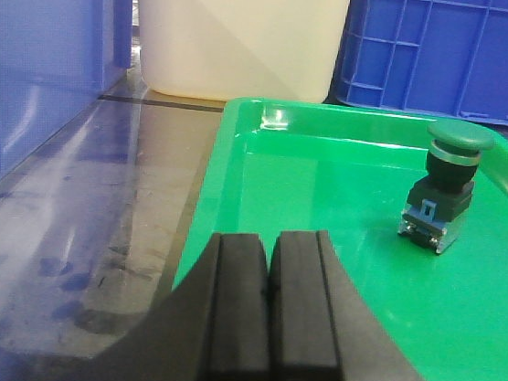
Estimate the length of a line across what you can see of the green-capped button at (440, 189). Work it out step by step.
Actual size ≈ 8.0 cm
Edges: (419, 244), (466, 122)
Size in pixels = √((466 − 419)² + (244 − 122)²) = 131 px
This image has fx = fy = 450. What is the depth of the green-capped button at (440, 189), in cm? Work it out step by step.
Distance from the camera = focal length × actual size / size in pixels = 450 × 8.0 / 131 = 27.5 cm
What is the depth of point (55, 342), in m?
0.182
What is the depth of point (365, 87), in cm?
53.1
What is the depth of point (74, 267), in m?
0.228
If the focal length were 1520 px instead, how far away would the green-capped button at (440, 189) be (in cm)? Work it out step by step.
Distance from the camera = focal length × actual size / size in pixels = 1520 × 8.0 / 131 = 92.8 cm
